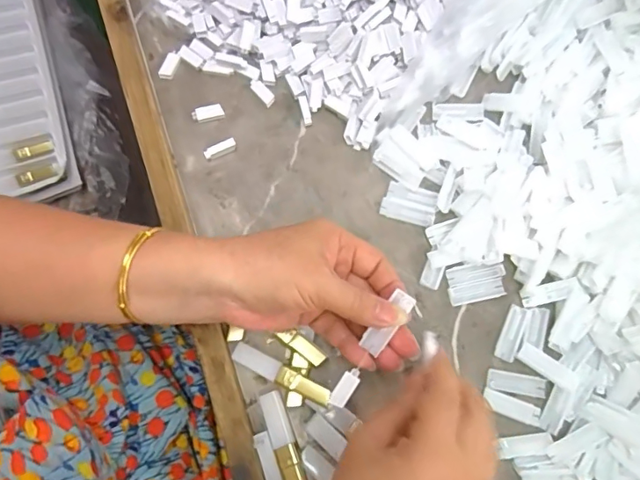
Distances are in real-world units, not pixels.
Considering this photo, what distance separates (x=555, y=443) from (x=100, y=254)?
0.32 meters

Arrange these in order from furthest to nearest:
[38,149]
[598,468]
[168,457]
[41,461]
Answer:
[38,149]
[168,457]
[598,468]
[41,461]

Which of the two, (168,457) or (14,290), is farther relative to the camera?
(168,457)

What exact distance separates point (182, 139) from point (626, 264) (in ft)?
1.12

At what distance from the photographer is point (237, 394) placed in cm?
33.6

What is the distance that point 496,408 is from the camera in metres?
0.36

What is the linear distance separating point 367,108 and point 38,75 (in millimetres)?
426

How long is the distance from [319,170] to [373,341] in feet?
0.51

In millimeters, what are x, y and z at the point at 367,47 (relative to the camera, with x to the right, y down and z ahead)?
(37, -150, 396)

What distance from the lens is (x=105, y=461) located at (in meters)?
0.33

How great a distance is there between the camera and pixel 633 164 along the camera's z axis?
0.37 m

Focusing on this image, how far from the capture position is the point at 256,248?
28.9 centimetres

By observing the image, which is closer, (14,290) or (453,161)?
(14,290)

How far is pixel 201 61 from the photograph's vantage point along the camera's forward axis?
1.375ft

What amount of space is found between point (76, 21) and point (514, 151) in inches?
22.53

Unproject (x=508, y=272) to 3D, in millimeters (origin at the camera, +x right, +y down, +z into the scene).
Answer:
(143, 24, 383)

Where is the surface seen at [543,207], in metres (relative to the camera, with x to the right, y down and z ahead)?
(0.163, -0.024, 0.369)

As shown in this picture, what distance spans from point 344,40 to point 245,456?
0.31m

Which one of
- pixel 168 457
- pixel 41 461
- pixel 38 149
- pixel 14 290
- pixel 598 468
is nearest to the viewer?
pixel 41 461

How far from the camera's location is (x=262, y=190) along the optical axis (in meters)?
0.40

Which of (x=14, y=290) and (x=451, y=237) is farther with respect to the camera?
(x=451, y=237)

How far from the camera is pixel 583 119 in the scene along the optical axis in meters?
0.40

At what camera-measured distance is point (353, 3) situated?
399mm
